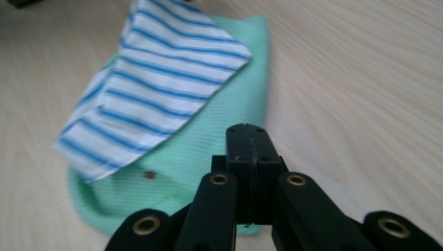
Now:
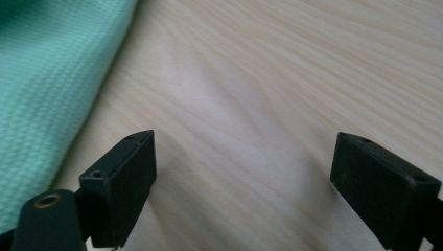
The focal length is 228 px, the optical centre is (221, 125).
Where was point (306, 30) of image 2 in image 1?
[393, 88]
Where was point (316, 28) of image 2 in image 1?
[402, 87]
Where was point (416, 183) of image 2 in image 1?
on the gripper
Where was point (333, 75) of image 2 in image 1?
[416, 133]
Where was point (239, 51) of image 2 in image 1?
[331, 100]
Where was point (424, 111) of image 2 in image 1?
out of view
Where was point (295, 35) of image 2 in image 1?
[381, 91]
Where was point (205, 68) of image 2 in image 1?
[301, 111]
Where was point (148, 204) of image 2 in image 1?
hidden
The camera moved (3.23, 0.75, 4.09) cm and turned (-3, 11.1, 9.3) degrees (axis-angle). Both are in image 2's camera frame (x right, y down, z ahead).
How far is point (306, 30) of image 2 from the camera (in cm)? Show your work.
Match in image 1: (393, 88)
Lens distortion: small
Corrected for the turn = (393, 88) rotated by (3, -11.1, -9.3) degrees = (326, 59)
Shift in y = 59 − 30 = 29 px
Pixels from centre = 59 − 125 = -66 px
Depth = (focal length × move down − pixels from centre × move ahead) ÷ shift = (228 × 0.75 − (-66) × 4.09) ÷ 29 = (171 − (-269.94)) ÷ 29 = 440.94 ÷ 29 = 15.2 cm
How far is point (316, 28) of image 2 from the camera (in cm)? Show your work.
Match in image 1: (402, 87)
Lens distortion: small
Corrected for the turn = (402, 87) rotated by (3, -11.1, -9.3) degrees = (333, 57)
Shift in y = 57 − 28 = 29 px
Pixels from centre = 57 − 125 = -68 px
Depth = (focal length × move down − pixels from centre × move ahead) ÷ shift = (228 × 0.75 − (-68) × 4.09) ÷ 29 = (171 − (-278.12)) ÷ 29 = 449.12 ÷ 29 = 15.5 cm
